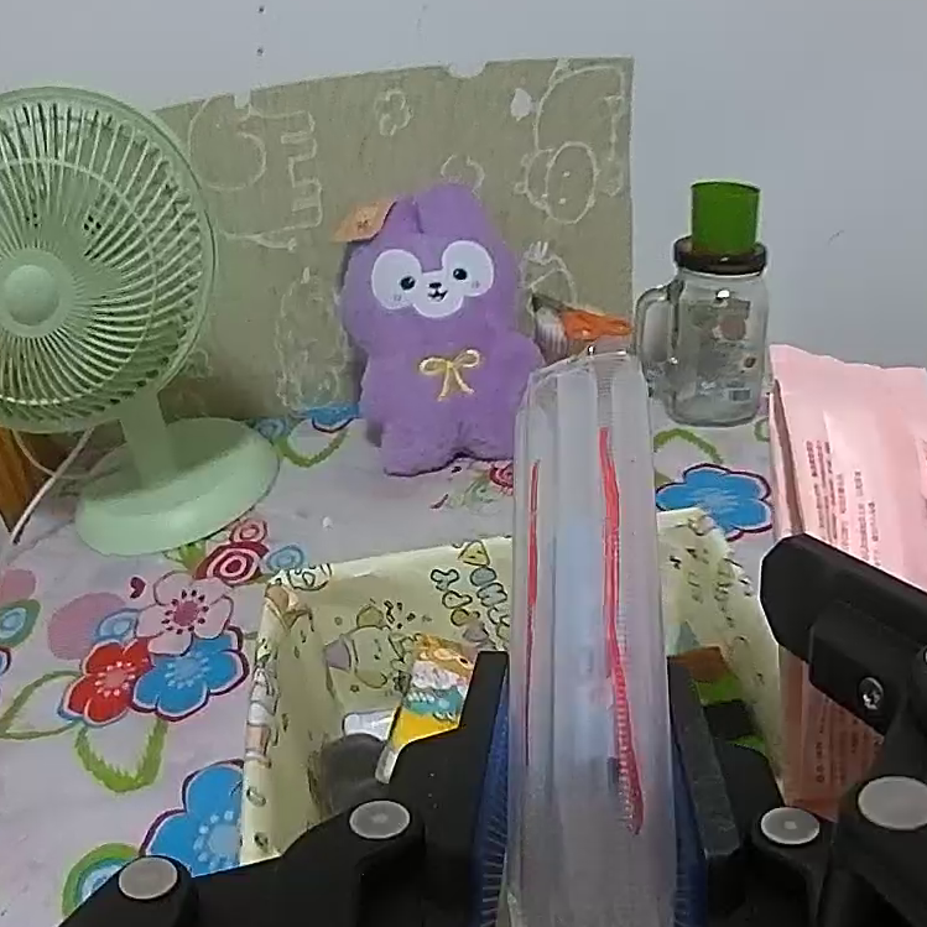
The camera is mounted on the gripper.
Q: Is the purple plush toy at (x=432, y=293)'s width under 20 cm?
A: Yes
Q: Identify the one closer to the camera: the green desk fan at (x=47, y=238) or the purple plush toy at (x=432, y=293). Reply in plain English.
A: When the green desk fan at (x=47, y=238) and the purple plush toy at (x=432, y=293) are compared by distance to the camera, the closer is the green desk fan.
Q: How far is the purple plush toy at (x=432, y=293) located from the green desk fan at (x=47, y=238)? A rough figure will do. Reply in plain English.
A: The segment joining the purple plush toy at (x=432, y=293) and the green desk fan at (x=47, y=238) has a length of 28 cm.
